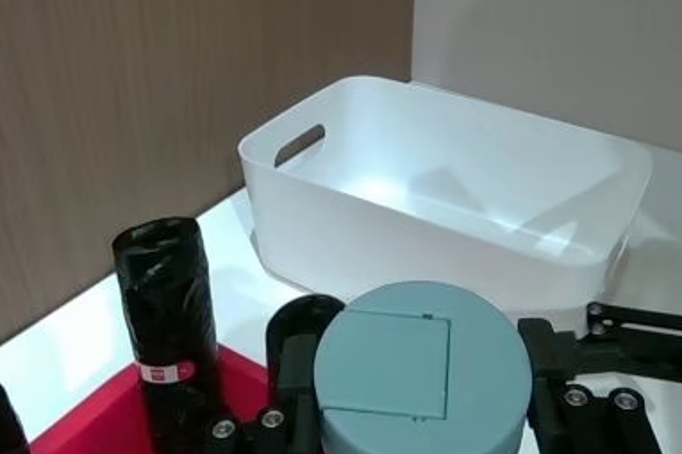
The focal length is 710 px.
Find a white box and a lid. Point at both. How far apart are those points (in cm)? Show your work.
White box: pixel (441, 197), depth ≈ 69.5 cm
Lid: pixel (420, 392), depth ≈ 16.2 cm
Difference in the image plane ≈ 4.4 cm
Depth difference = 69.5 - 16.2 = 53.3 cm
Distance = √(difference in the image plane² + depth difference²) = √(4.4² + 53.3²) = 53.5 cm
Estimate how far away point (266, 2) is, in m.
0.682
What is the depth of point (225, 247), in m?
0.633
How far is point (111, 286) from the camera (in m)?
0.588
